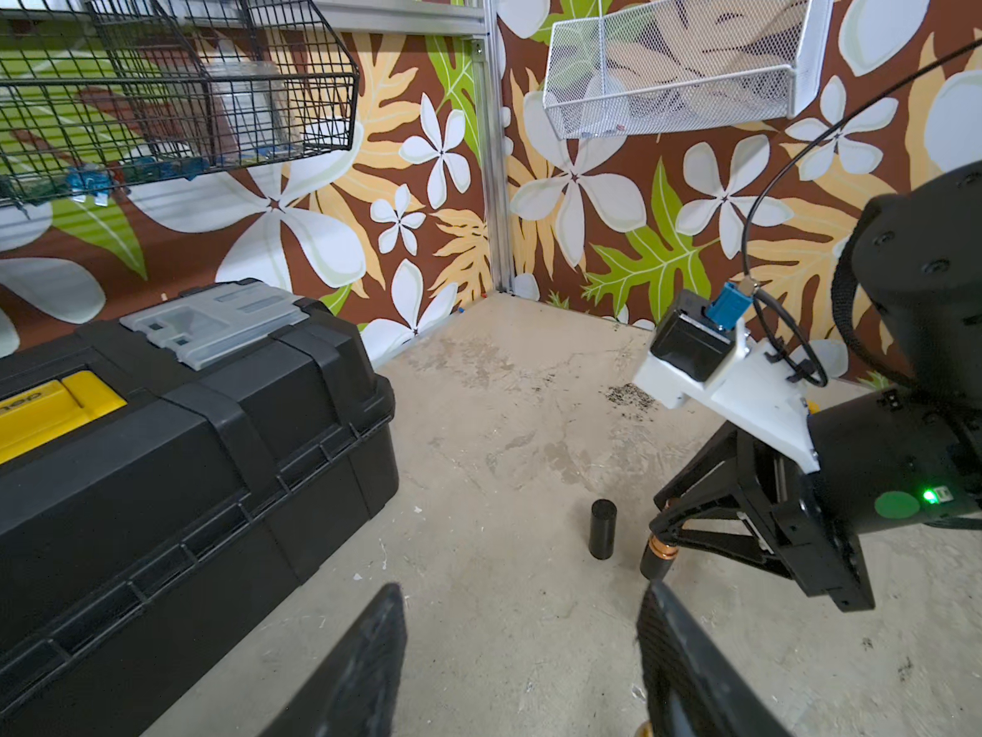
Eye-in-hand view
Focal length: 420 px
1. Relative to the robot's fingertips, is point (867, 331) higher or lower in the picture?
higher
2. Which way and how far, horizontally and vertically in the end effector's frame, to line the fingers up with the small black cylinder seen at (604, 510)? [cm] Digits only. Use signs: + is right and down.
(6.0, 15.3)
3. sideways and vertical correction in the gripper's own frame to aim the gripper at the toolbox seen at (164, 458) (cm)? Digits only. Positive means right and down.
(-20.2, 5.9)
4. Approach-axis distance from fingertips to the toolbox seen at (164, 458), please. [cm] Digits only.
12.4
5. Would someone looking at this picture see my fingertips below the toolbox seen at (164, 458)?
yes
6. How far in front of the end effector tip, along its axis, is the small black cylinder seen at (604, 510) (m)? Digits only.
0.183
